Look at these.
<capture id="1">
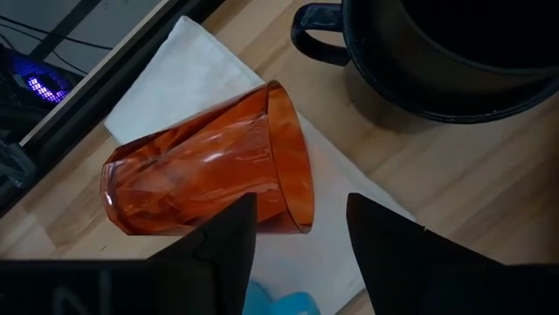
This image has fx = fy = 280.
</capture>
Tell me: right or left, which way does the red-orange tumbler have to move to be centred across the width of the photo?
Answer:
right
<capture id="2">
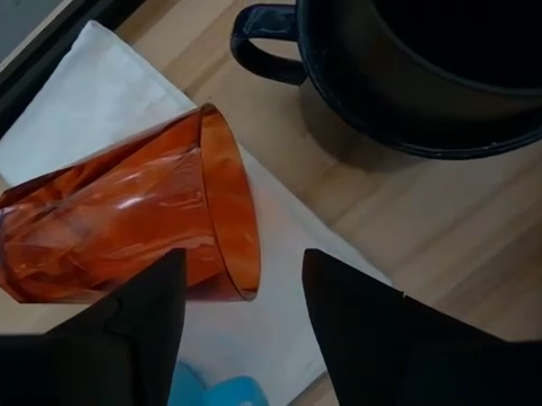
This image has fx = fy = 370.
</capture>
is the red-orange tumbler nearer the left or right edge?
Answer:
left
